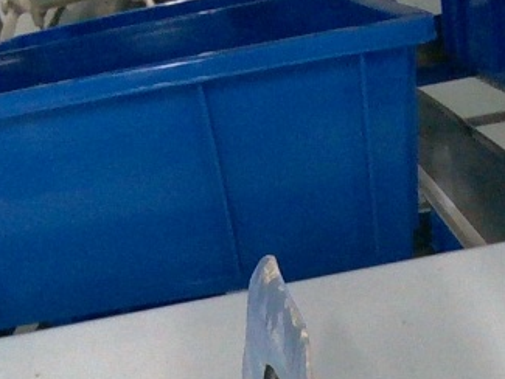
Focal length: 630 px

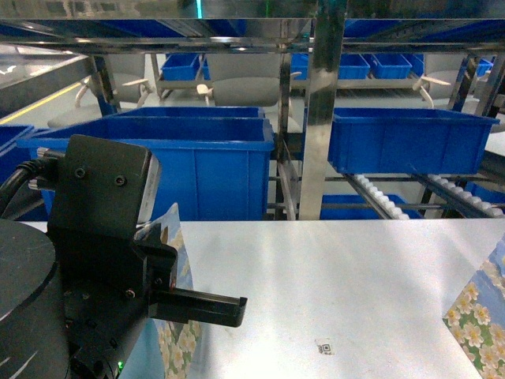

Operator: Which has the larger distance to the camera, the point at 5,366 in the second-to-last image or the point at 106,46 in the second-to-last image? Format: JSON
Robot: {"estimate": "point at 106,46 in the second-to-last image"}
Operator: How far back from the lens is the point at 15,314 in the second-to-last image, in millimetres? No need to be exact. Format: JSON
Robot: {"estimate_mm": 458}
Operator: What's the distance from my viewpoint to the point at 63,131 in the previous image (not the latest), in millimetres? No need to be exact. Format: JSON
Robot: {"estimate_mm": 406}
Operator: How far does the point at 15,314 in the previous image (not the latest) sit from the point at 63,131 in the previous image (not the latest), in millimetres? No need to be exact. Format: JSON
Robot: {"estimate_mm": 151}
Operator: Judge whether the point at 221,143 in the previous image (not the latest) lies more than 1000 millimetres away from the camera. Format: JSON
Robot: {"estimate": false}
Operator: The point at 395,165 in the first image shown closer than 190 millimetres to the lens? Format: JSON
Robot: {"estimate": false}
